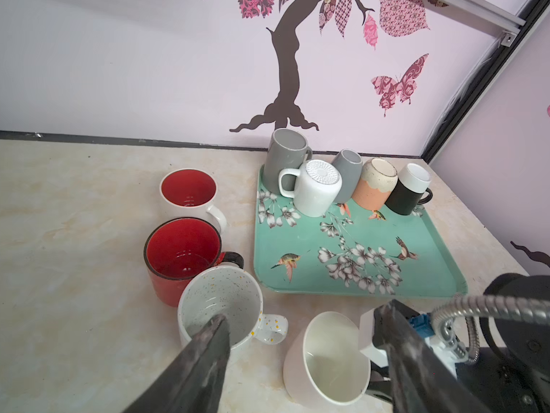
<question>Looking at this image, is the teal flowered tray at x=359, y=251 to the left of the gripper? (Y/N)</question>
<answer>N</answer>
<question>In the picture, do the jaws of the gripper sit to the left or to the right of the speckled white mug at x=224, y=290?</question>
<answer>Right</answer>
<question>Measured from the camera, is the speckled white mug closer or farther than the teal flowered tray at x=359, y=251?</question>
<answer>Closer</answer>
